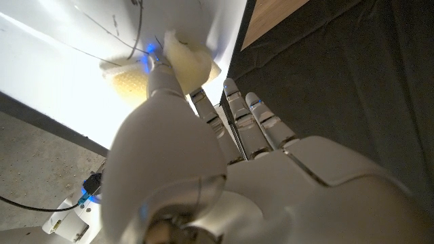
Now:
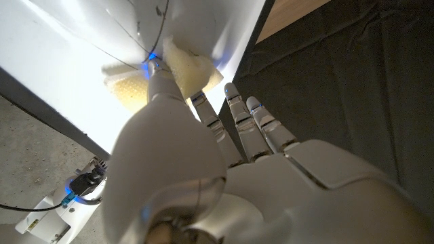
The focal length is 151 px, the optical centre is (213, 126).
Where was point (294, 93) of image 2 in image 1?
[303, 82]
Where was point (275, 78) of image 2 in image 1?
[282, 68]
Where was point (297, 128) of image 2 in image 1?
[309, 117]
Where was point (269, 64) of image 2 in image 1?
[275, 55]
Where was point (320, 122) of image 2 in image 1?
[333, 108]
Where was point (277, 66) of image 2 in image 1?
[283, 56]
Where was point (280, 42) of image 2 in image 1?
[284, 31]
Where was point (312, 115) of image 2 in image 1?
[324, 102]
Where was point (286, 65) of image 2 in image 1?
[293, 54]
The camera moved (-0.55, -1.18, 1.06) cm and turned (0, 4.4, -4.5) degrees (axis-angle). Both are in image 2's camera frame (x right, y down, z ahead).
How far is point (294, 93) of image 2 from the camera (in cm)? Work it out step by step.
In image 1: (303, 82)
Lens distortion: small
Without the rotation = (303, 82) rotated by (0, -4.4, 4.5) degrees = (291, 90)
Disparity in x = 291 - 294 = -3 px, too small to triangulate
Depth by eye ≈ 53.7 cm
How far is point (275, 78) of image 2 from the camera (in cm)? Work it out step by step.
In image 1: (282, 68)
Lens distortion: small, but non-square pixels can throw off triangulation
Depth by eye ≈ 57.8 cm
